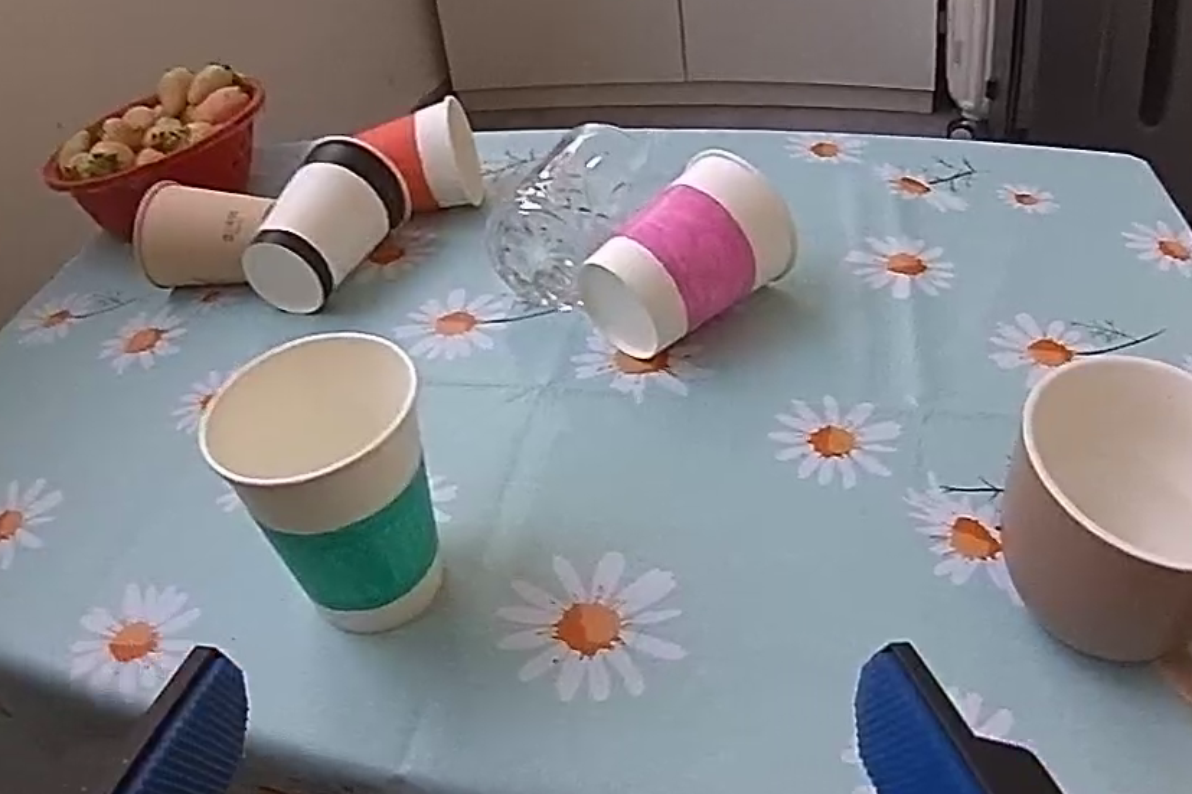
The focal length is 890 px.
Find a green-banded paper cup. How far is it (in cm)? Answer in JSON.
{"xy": [310, 430], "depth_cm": 31.2}
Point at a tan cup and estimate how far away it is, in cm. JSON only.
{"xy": [1143, 494], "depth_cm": 28.0}
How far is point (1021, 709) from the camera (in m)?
0.256
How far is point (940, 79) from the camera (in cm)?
153.6
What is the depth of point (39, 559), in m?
0.378
